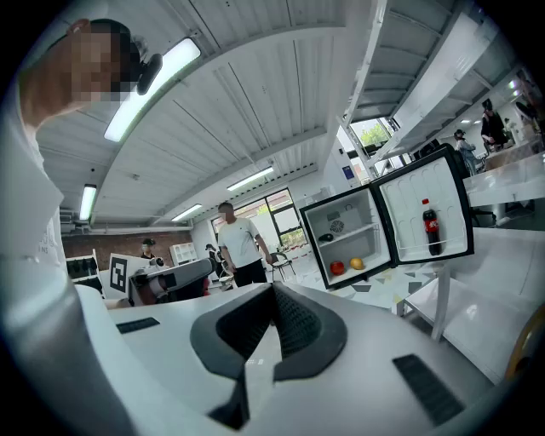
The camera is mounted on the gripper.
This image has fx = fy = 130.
Question: What's the range from the camera to the surface at (307,192)? No need to be exact.
Answer: 4.1 m

Question: Which is further off, the surface at (275,249) or the surface at (288,126)?
Answer: the surface at (275,249)

Question: Where along the depth axis is the surface at (254,163), counting from the camera? No need to be exact.
Answer: 2.5 m

Question: Can you tell if the surface at (269,199) is more than 6 m away from the camera?
Answer: no

